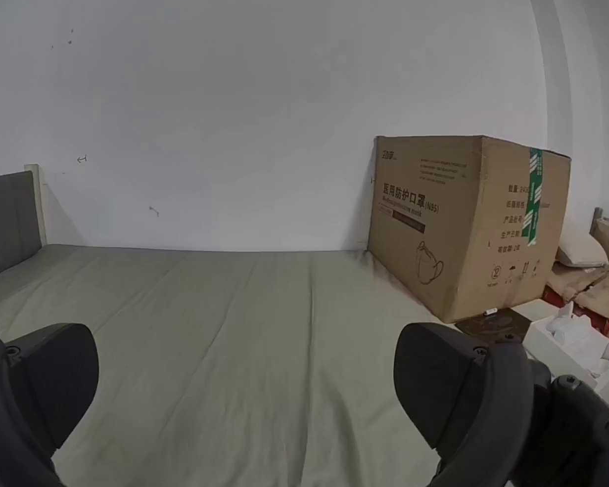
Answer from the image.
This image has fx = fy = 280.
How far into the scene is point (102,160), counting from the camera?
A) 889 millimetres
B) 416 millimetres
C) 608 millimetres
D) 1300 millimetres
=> A)
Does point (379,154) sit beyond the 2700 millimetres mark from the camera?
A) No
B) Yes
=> A)
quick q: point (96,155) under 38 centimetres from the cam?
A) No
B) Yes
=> A)
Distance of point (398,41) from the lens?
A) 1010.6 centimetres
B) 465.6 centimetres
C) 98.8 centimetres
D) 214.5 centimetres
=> C)
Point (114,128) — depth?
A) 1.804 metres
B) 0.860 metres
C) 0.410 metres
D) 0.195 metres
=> B)
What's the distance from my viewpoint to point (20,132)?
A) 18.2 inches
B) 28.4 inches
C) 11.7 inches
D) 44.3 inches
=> B)
